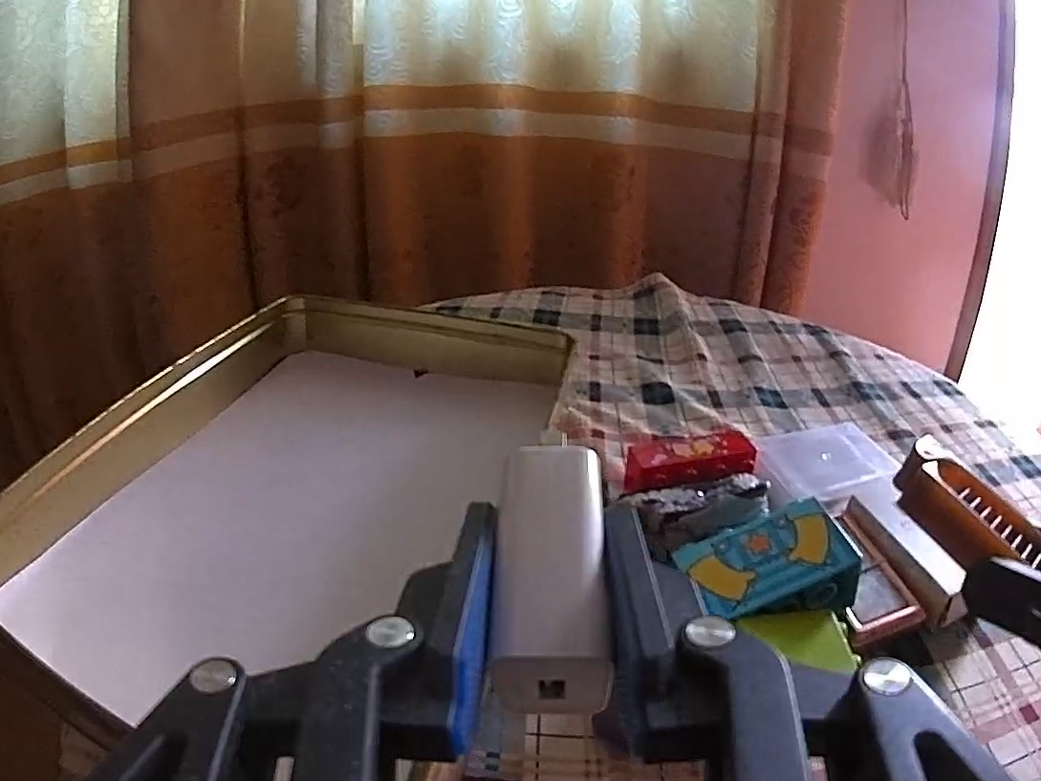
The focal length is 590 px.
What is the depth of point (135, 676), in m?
0.147
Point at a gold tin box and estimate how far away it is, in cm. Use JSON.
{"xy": [116, 409], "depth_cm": 21.7}
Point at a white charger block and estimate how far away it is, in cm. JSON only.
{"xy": [548, 562], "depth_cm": 9.9}
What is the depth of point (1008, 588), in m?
0.112
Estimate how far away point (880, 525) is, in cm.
22.7
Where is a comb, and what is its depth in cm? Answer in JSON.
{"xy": [978, 514], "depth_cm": 12.9}
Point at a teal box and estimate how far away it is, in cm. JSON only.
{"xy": [768, 567], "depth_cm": 19.0}
